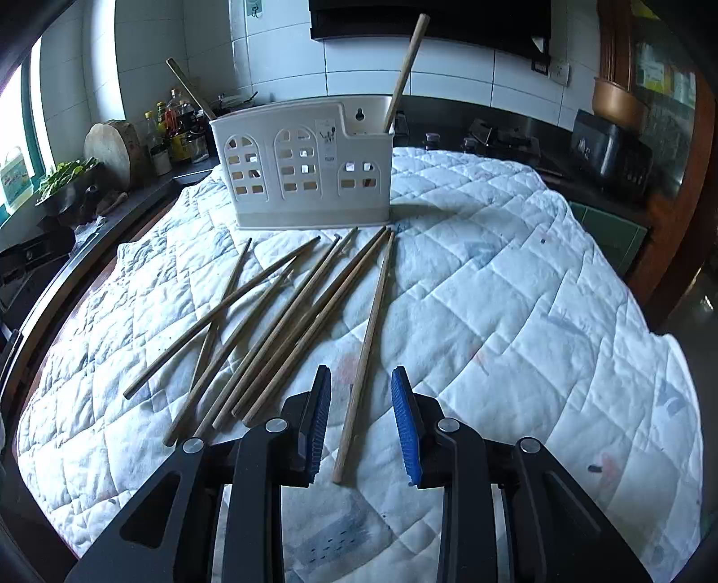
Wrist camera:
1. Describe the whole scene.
A kitchen table is covered with a white quilted cloth, and several wooden sticks or chopsticks lie on it in front of a pale plastic holder with two more sticks in it. Two dark grippers reach in from the bottom of the view. Behind the table are dark counters with bottles, a round wooden board and other kitchen items, against a tiled wall.
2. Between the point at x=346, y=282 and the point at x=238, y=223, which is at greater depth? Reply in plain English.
The more distant is the point at x=238, y=223.
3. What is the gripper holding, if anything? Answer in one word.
Nothing
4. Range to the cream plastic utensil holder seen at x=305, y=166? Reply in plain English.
Somewhere near 252 mm.
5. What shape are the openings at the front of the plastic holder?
Small squarish holes, some grouped in arches
